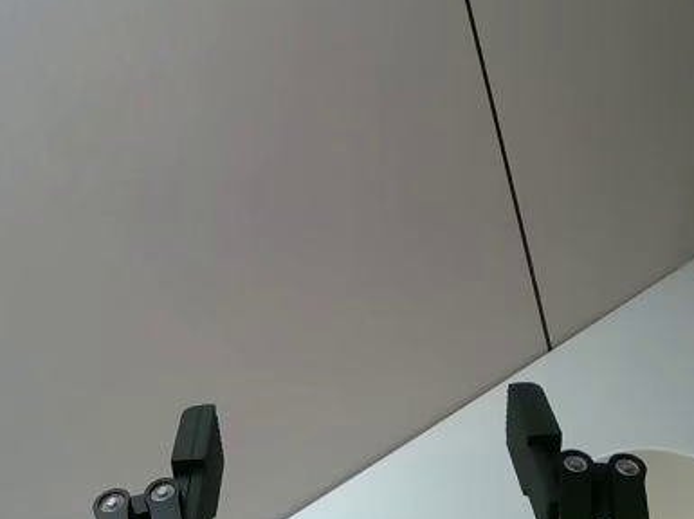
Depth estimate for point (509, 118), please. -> 56.6 cm.
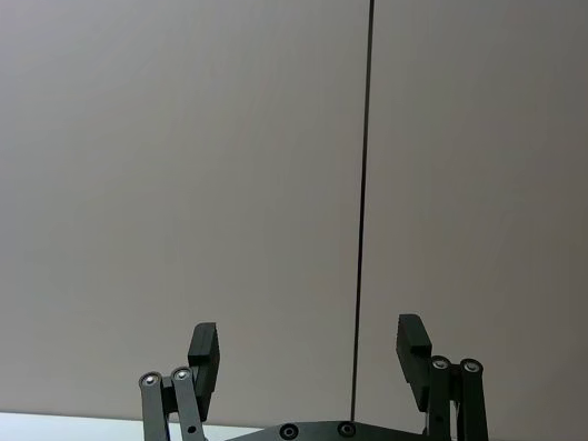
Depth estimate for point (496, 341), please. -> 47.8 cm.
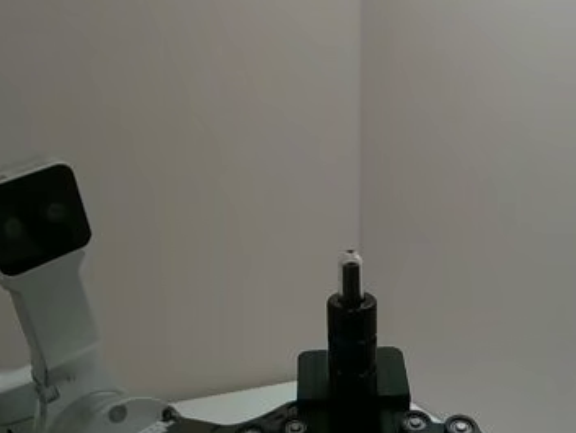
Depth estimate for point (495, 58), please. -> 65.3 cm.
